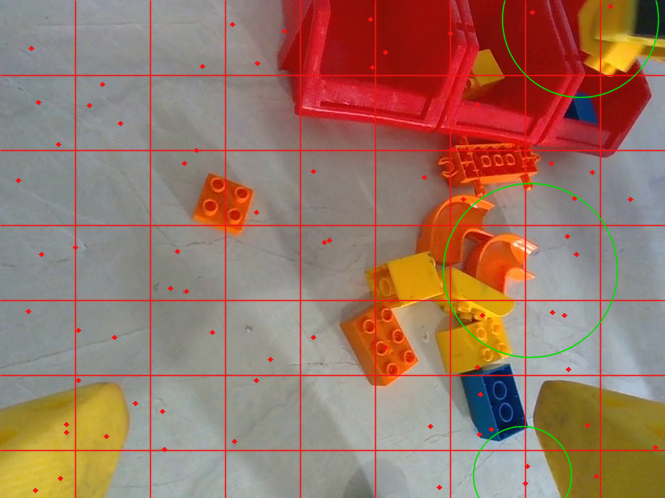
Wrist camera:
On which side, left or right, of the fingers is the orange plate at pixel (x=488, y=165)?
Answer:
right
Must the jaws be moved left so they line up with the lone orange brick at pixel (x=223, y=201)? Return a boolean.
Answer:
true
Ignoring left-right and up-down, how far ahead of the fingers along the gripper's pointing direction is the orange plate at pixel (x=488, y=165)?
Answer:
approximately 284 millimetres
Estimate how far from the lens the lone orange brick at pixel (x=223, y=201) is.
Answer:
approximately 260 millimetres
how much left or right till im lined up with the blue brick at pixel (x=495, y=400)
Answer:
right by 124 millimetres
